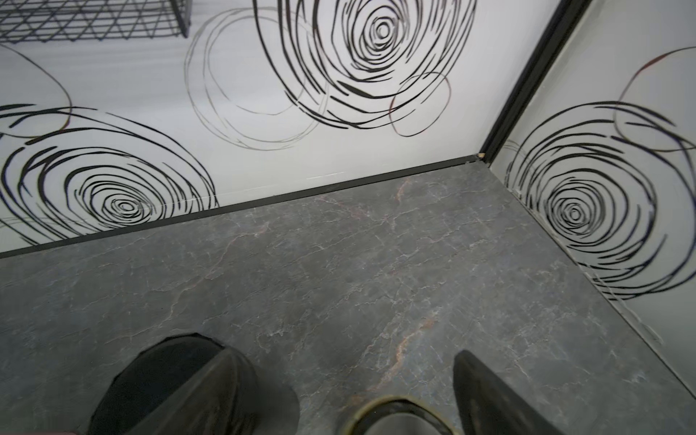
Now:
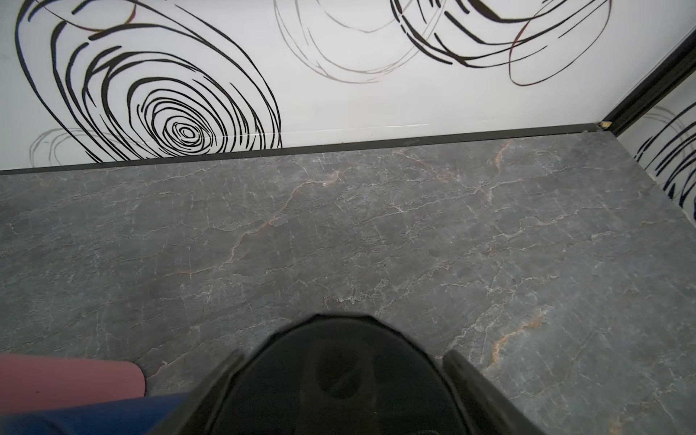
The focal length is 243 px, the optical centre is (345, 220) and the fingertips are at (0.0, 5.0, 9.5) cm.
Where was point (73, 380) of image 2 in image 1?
out of view
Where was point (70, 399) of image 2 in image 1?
out of view
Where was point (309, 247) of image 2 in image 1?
[243, 293]
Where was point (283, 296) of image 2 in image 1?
[219, 341]
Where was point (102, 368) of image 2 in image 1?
out of view
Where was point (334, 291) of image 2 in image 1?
[264, 328]
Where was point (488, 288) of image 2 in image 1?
[393, 301]
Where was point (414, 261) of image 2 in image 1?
[333, 289]
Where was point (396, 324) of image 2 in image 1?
[318, 346]
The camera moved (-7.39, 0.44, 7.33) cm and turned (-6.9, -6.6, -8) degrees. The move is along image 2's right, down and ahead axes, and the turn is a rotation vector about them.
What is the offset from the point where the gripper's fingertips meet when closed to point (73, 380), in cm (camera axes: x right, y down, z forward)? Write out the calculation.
Match in image 1: out of view, so can't triangulate
Depth ≈ 17.8 cm
Right of the camera ≈ -20.0 cm
Down from the camera ≈ 11.0 cm
Offset = (right, down, depth) − fingertips = (-20.0, 11.0, 17.8) − (0.0, 5.0, 9.5) = (-20.0, 6.0, 8.3) cm
Between the fingers? no
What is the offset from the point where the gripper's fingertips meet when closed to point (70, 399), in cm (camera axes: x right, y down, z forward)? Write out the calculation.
Match in image 1: out of view, so can't triangulate
Depth ≈ 17.1 cm
Right of the camera ≈ -19.4 cm
Down from the camera ≈ 11.8 cm
Offset = (right, down, depth) − fingertips = (-19.4, 11.8, 17.1) − (0.0, 5.0, 9.5) = (-19.4, 6.8, 7.6) cm
Between the fingers? no
